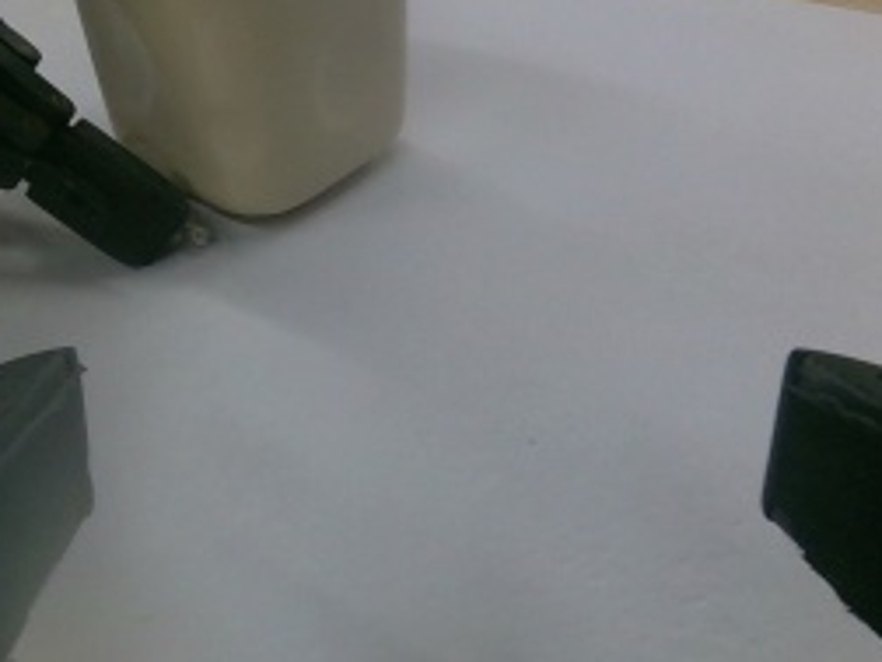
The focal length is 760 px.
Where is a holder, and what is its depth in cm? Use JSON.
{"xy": [236, 50], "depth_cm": 19.4}
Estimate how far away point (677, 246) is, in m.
0.22
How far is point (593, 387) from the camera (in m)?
0.18
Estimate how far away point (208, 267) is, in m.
0.22
